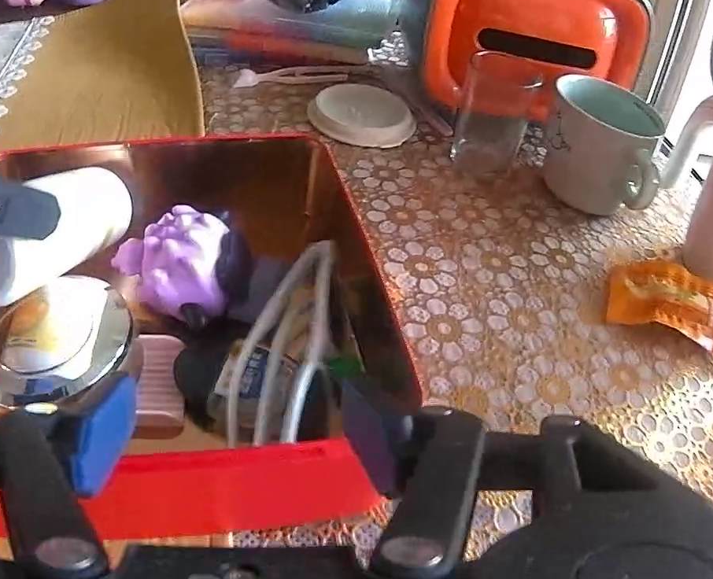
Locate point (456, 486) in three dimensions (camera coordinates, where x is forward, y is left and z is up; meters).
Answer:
(0.075, -0.014, -0.026)

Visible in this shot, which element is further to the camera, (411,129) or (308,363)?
(411,129)

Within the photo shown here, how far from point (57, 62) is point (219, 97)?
0.559ft

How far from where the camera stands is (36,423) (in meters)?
0.083

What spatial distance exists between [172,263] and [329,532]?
0.424 ft

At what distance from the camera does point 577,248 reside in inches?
14.60

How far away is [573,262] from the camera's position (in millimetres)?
359

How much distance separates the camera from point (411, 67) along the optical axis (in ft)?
1.502

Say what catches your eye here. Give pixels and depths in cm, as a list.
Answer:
- round silver lid (50,348): 20.9 cm
- red tin (223,490): 17.9 cm

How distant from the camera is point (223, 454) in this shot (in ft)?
0.553

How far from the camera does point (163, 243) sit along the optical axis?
242mm

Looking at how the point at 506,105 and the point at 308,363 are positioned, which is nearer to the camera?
the point at 308,363

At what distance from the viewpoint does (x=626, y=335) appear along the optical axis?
0.320m

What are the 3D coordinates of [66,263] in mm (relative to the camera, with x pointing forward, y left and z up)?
(226, 121, 10)

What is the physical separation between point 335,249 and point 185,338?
0.282ft

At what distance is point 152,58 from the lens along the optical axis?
45.3 centimetres

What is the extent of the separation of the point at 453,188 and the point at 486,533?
9.47 inches

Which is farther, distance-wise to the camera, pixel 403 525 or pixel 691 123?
pixel 691 123
